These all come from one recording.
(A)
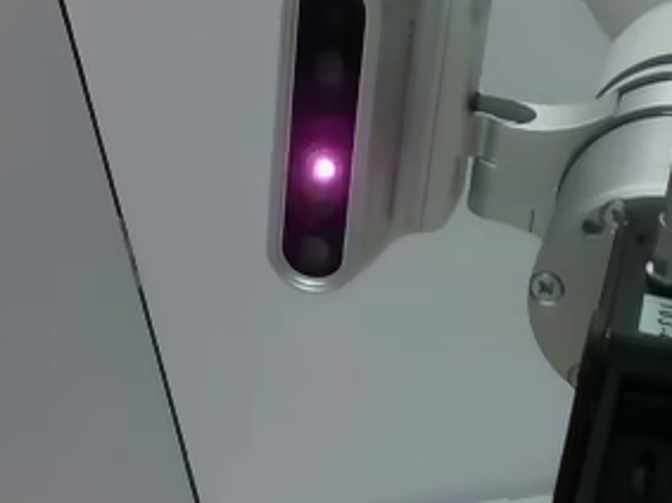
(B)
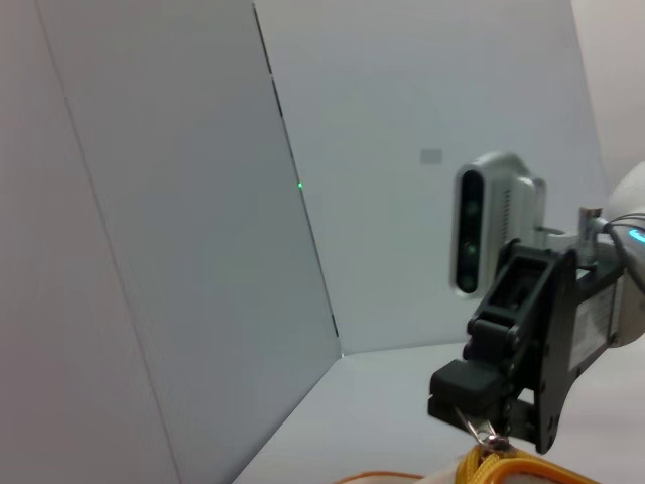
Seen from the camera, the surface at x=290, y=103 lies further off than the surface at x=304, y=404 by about 4.7in.
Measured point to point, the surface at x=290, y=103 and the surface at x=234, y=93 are 4.7in apart.
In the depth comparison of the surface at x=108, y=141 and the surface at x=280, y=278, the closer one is the surface at x=108, y=141.
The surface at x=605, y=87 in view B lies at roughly 48.7in from the camera.
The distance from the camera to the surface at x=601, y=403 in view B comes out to 23.7in.
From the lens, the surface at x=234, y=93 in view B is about 31.9in away.
